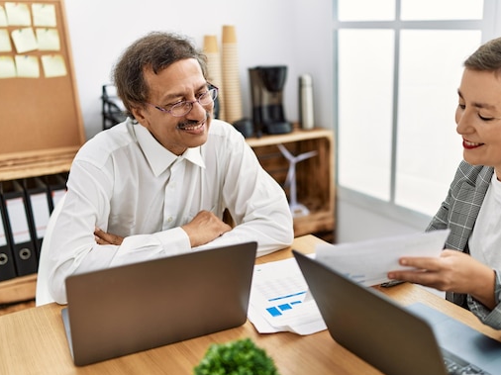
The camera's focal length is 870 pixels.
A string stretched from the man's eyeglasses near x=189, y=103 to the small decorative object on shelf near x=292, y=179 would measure 1.3 m.
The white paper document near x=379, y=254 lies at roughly 1.5 m from the camera.
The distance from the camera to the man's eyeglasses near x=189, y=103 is 2.0 m.
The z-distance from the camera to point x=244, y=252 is 1.6 m.
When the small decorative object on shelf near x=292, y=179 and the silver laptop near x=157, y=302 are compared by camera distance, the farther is the small decorative object on shelf.
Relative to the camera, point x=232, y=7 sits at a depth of 3.0 m.
